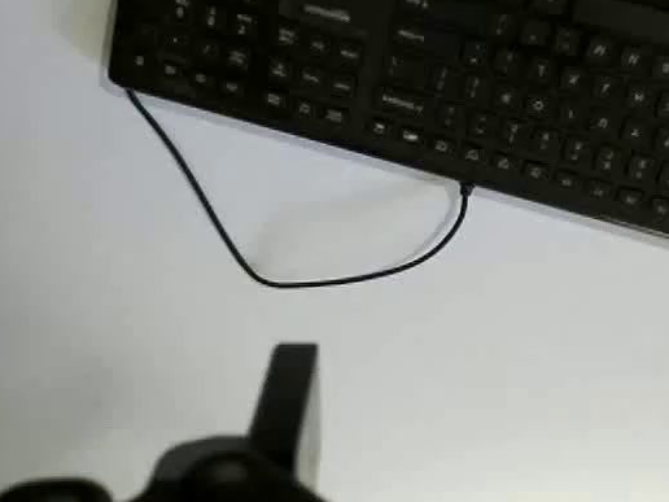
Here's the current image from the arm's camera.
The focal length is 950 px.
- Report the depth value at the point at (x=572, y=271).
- 23.2 in from the camera.
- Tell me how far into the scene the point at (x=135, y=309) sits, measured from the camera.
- It's 26.4 in away.
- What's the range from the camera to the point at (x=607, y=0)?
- I'd say 20.3 in.
